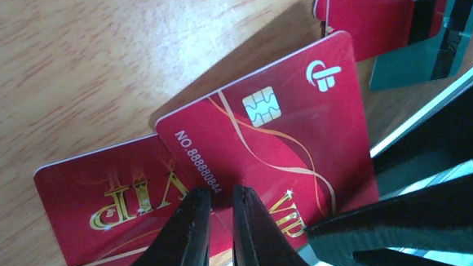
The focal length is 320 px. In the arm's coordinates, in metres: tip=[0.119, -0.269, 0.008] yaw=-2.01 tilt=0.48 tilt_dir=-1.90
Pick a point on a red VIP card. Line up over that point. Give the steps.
Red VIP card: pixel (110, 198)
Going straight down, the gripper lands at: (218, 199)
Offset right in the image ≈ -0.030 m
Offset up in the image ≈ 0.010 m
Image right, in the arm's axes = (cos(yaw), sin(yaw)) = (cos(-2.01), sin(-2.01)) = (-0.425, -0.905)
Image up, in the arm's axes = (-sin(yaw), cos(yaw)) = (0.905, -0.425)
Move = offset right × image right + offset up × image up = -0.030 × (-0.425, -0.905) + 0.010 × (0.905, -0.425) = (0.022, 0.023) m
Goal = tip + move = (0.119, -0.269) + (0.022, 0.023) = (0.141, -0.246) m
Distance to move = √(0.022² + 0.023²) = 0.032 m
Lined up already (within 0.02 m)? 0.032 ≥ 0.02, so no
